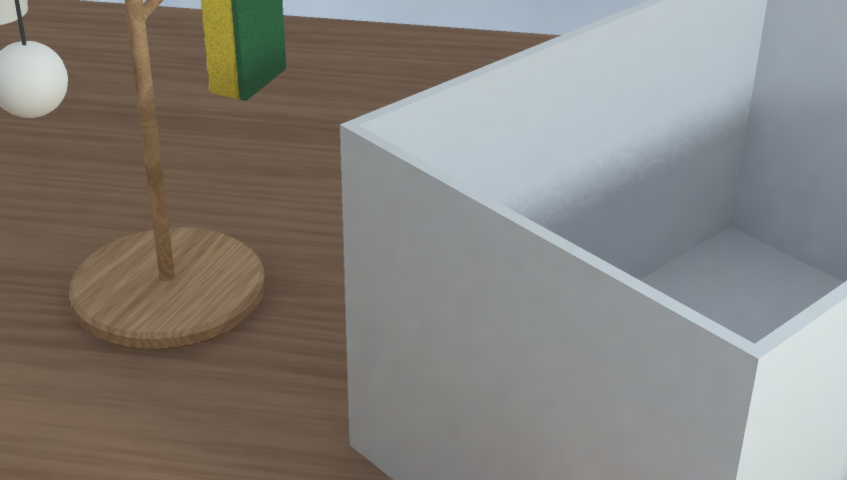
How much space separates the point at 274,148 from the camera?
43.30 inches

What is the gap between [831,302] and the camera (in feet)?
1.782

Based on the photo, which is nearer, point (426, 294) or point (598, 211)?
point (426, 294)

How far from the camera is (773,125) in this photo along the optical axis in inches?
36.66

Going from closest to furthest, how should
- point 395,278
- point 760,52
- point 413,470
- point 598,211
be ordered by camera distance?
1. point 395,278
2. point 413,470
3. point 598,211
4. point 760,52

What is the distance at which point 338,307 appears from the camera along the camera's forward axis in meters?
0.910

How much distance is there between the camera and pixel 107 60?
1.241 metres

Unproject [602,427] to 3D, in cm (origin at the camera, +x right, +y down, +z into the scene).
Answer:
(8.3, 8.7, 60.0)

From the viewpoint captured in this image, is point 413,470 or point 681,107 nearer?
point 413,470

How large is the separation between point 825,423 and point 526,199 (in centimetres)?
26.4

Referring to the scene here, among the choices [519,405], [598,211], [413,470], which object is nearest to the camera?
[519,405]

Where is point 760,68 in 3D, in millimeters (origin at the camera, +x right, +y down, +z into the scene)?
(239, -121, 921)

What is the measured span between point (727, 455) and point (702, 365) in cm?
4.1

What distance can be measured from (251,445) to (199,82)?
0.504 meters

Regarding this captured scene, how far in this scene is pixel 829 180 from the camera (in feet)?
2.993

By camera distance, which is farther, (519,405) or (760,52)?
(760,52)

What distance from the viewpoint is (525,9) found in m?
3.381

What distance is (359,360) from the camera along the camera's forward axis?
2.445 feet

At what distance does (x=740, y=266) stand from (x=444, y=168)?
0.316m

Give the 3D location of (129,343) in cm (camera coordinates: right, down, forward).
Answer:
(-19.6, 6.9, 86.4)

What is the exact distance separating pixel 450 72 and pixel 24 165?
399mm

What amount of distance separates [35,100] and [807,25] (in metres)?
0.506

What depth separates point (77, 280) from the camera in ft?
2.987
